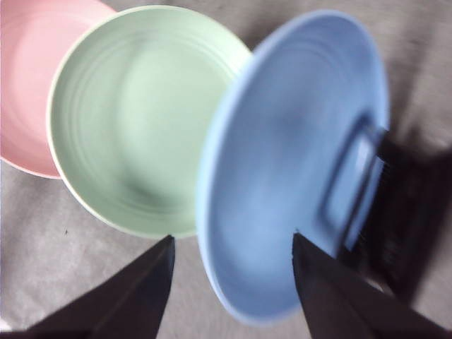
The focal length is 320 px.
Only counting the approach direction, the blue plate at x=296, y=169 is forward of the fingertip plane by 12 cm.
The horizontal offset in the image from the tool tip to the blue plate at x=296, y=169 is 5 cm right.
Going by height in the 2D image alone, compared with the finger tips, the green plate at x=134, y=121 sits higher.
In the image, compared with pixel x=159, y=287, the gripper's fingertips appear higher.
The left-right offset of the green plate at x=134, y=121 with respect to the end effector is 9 cm left.
